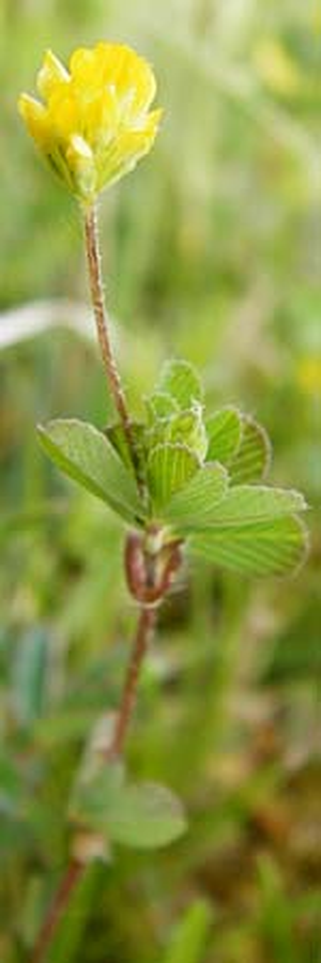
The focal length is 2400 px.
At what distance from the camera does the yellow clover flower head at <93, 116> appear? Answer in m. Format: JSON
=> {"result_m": 0.123}
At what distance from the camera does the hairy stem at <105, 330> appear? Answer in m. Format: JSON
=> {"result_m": 0.125}
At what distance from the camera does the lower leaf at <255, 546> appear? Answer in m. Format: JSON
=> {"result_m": 0.141}
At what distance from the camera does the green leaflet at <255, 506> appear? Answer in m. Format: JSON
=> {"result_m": 0.130}
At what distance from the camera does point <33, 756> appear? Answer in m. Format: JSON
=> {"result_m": 0.179}
